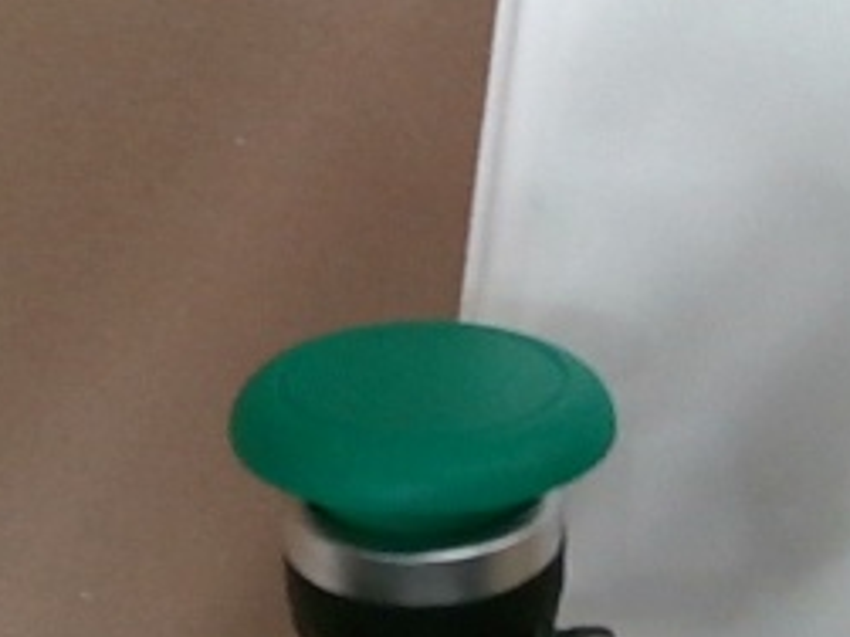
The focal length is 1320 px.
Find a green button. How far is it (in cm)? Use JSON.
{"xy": [418, 432], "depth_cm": 12.6}
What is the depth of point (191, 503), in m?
0.28
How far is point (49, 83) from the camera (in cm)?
25.2
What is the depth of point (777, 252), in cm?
16.8
